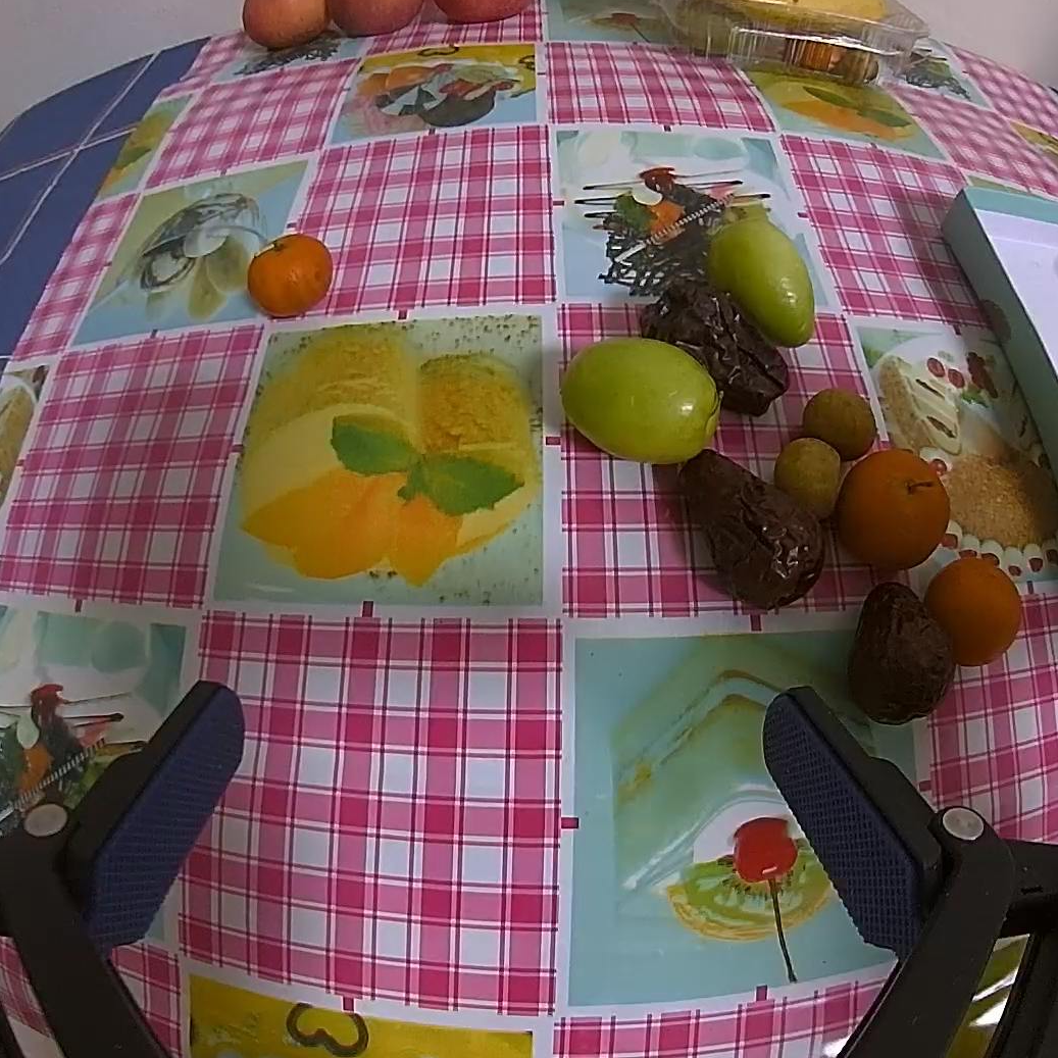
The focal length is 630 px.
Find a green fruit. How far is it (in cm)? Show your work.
Location: (632, 395)
Edges: (561, 384), (717, 413)
Span in the image = √((717 - 561)² + (413 - 384)²) = 159 px
Real span ≈ 5.0 cm
Depth = focal length × real span / span in the image = 630 × 5.0 / 159 = 19.8 cm
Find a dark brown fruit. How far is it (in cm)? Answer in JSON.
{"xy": [762, 538], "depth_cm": 16.5}
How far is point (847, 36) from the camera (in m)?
0.265
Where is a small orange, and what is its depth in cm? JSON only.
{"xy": [972, 597], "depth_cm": 15.1}
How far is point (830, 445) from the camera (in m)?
0.188
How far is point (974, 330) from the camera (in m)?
0.219
